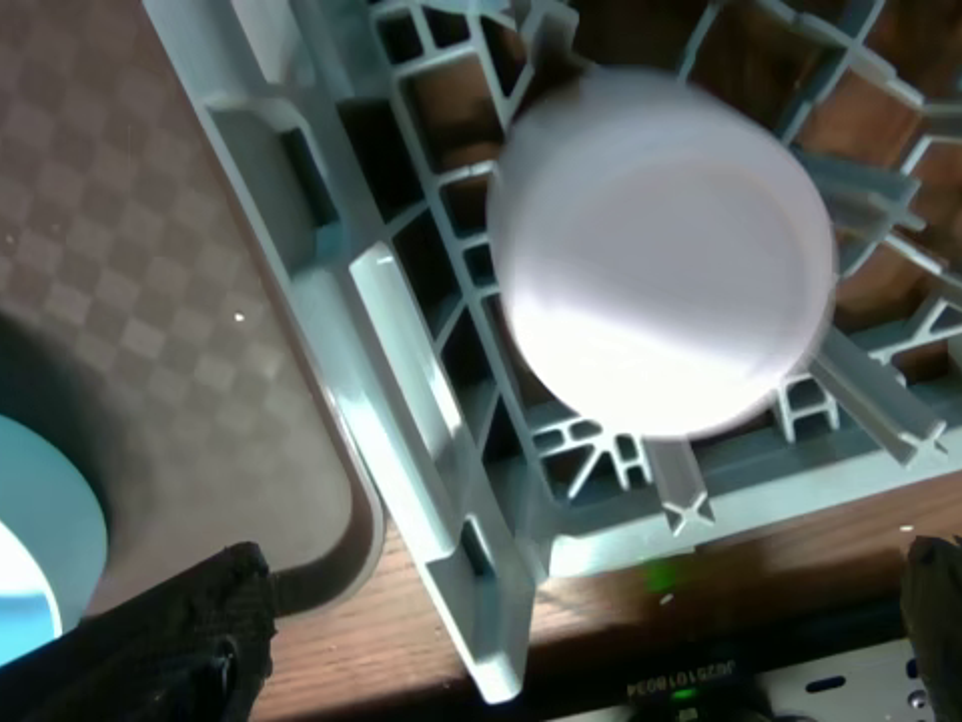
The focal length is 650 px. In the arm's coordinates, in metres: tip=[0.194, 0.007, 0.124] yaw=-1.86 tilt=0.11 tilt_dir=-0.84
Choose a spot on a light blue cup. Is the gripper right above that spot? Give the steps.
Light blue cup: pixel (21, 514)
Where the gripper would land: (553, 328)
Error right in the picture ≈ -0.163 m
Error up in the picture ≈ -0.048 m
Picture right, in the arm's axes = (cos(yaw), sin(yaw)) = (cos(-1.86), sin(-1.86)) = (-0.285, -0.958)
Picture up, in the arm's axes = (-sin(yaw), cos(yaw)) = (0.958, -0.285)
Move = error right × picture right + error up × picture up = -0.163 × (-0.285, -0.958) + (-0.048) × (0.958, -0.285) = (0.000, 0.170) m
Target = tip + move = (0.194, 0.007) + (0.000, 0.170) = (0.194, 0.177) m
Length of the move = √(0.000² + 0.170²) = 0.170 m
Lined up (within 0.02 m)? 0.170 ≥ 0.02, so no
